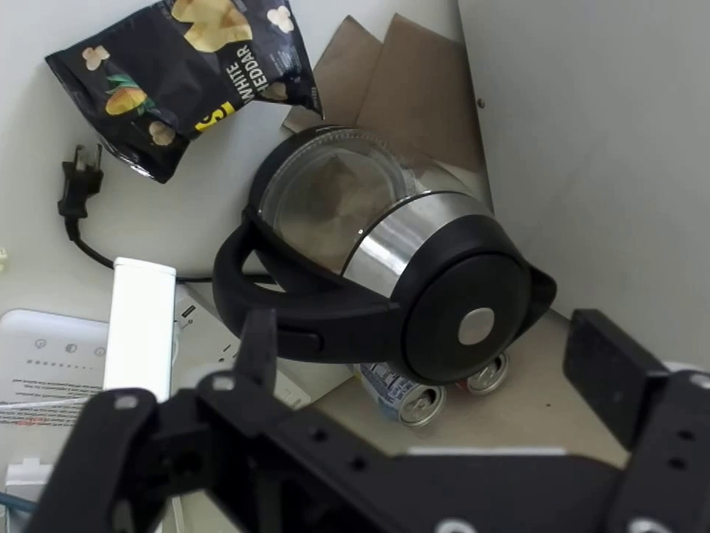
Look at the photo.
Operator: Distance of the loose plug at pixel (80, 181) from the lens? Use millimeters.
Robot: 383 millimeters.
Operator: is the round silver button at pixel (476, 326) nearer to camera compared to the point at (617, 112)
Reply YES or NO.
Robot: YES.
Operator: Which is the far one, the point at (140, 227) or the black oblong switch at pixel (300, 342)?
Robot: The point at (140, 227).
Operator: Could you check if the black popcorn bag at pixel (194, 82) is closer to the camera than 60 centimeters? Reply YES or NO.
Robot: YES.
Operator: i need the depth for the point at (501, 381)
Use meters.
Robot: 0.563 meters.
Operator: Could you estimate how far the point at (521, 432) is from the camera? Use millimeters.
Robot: 531 millimeters.
